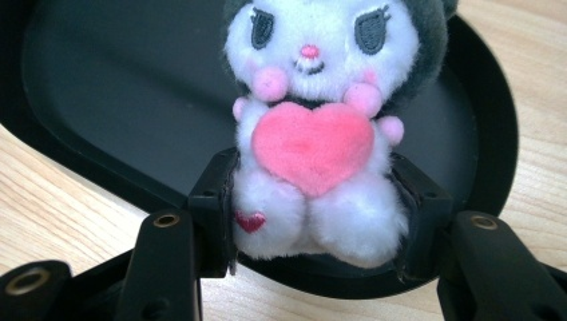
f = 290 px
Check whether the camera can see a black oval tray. yes
